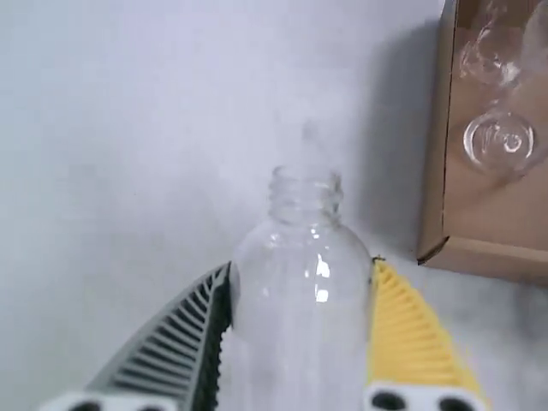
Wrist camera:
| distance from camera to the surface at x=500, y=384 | 6.9 in |
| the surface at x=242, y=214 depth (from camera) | 8.4 in |
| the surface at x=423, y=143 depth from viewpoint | 8.2 in |
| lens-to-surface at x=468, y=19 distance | 8.4 in |
